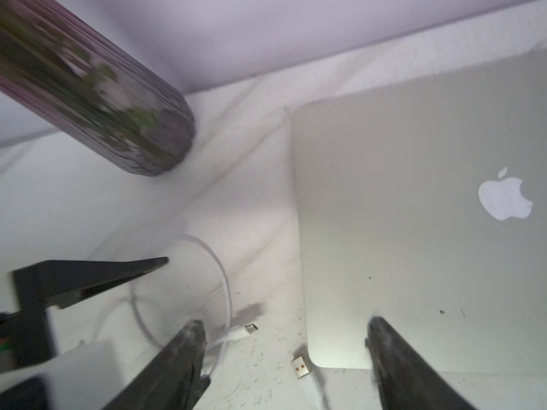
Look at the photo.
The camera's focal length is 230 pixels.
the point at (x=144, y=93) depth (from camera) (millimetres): 217
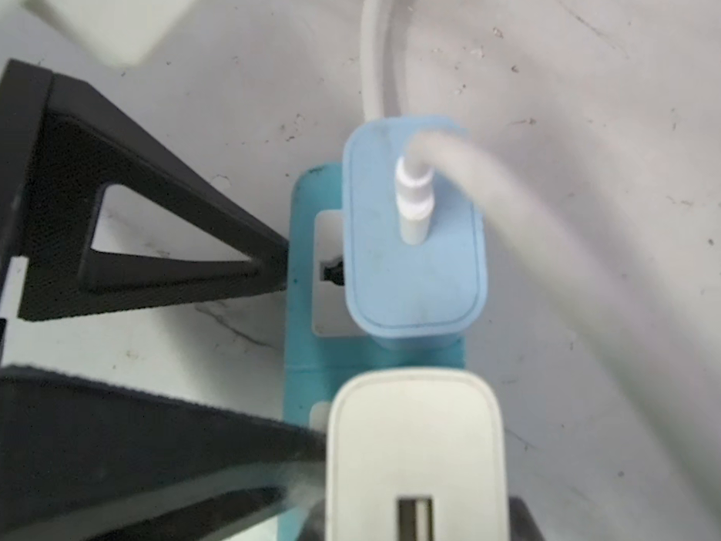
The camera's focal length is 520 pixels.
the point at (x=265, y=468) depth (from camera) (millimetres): 107
